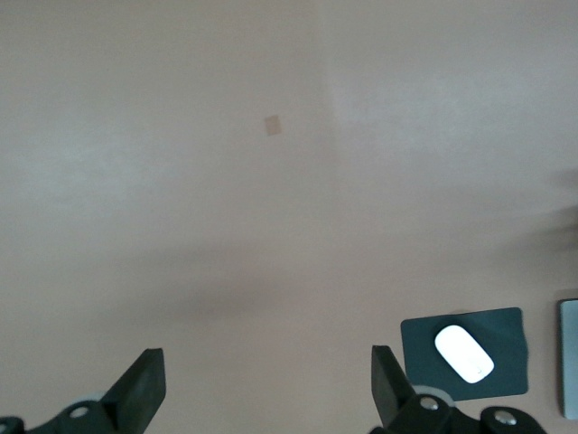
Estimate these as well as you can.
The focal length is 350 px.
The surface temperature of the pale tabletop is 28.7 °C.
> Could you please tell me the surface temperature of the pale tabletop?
The surface temperature of the pale tabletop is 28.7 °C.
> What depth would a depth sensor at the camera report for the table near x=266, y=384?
About 0.628 metres.
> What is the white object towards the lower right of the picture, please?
A computer mouse
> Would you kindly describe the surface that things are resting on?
They are resting on a smooth, slightly shiny, pale beige-grey surface.
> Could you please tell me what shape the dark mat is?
The dark mat is rectangular with rounded corners.
